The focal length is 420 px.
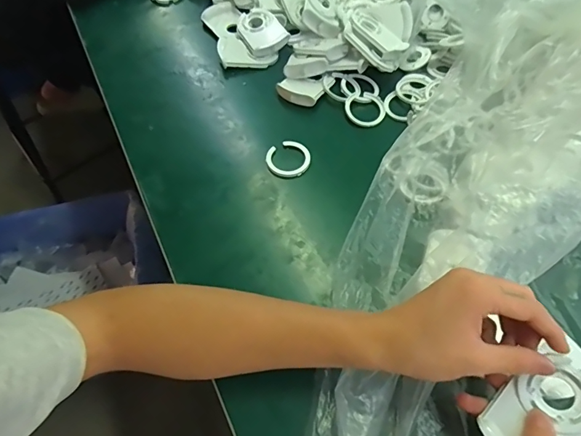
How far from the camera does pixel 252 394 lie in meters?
0.35

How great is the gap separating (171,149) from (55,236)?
912 millimetres

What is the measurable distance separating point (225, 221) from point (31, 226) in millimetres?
988

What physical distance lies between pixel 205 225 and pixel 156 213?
0.06 meters

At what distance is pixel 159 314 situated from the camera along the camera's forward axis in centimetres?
32.5

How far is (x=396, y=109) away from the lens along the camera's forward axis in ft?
1.80

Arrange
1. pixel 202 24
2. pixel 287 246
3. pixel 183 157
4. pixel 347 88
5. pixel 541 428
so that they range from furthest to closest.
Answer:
pixel 202 24, pixel 347 88, pixel 183 157, pixel 287 246, pixel 541 428

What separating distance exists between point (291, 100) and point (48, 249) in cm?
102.5

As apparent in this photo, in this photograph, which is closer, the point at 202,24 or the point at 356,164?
the point at 356,164

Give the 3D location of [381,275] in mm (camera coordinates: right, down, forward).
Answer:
(86, 54, 397)

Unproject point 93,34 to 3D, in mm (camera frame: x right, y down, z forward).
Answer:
(-305, -284, 650)

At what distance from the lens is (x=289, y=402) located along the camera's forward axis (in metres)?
0.35

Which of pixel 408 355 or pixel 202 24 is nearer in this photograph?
pixel 408 355

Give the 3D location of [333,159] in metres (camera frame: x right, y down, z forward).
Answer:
(0.053, -0.071, 0.509)

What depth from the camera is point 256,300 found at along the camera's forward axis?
0.34m

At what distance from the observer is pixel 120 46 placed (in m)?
0.64

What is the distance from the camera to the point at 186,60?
60.6 centimetres

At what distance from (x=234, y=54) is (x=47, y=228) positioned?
90.7 centimetres

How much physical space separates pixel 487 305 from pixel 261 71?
17.46 inches

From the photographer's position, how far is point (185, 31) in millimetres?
664

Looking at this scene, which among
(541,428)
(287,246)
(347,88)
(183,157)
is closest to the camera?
(541,428)

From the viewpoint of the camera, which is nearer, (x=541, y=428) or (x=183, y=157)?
(x=541, y=428)

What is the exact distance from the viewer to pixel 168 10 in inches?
27.27
